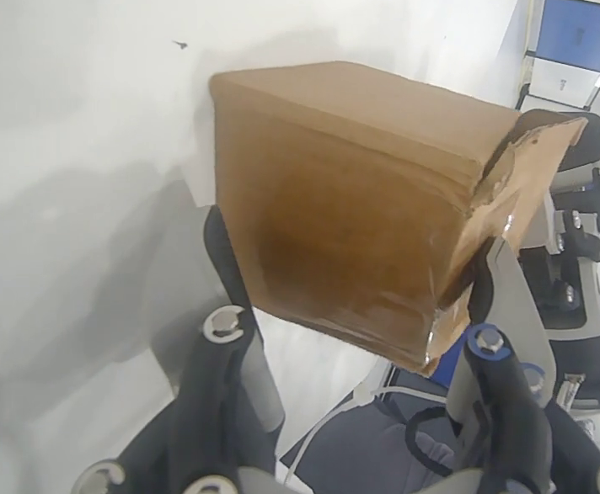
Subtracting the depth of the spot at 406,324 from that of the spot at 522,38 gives 162 in.
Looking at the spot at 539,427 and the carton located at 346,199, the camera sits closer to the spot at 539,427.
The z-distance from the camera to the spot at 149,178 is 5 in.
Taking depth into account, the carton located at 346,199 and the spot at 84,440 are 4 in apart.
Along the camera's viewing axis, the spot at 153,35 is 4 in out.
